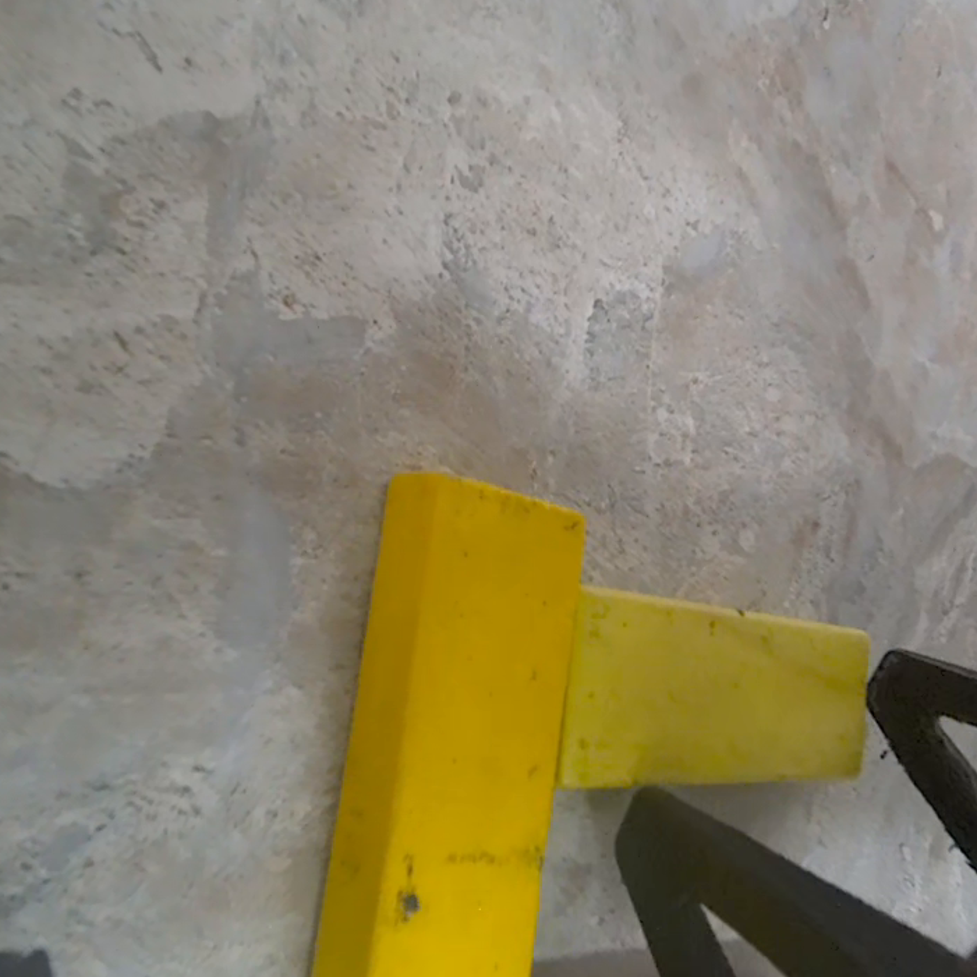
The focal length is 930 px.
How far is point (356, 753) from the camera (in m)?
0.127
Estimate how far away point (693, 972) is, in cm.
13.4
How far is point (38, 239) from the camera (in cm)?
10.7
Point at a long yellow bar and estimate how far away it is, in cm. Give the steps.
Position in the image: (464, 673)
Opposite edges: (333, 843), (540, 872)
Span in pixels = √((540 - 333)² + (872 - 843)²) = 209 px
Real span ≈ 3.0 cm
Depth = focal length · real span / span in pixels = 930 · 3.0 / 209 = 13.3 cm
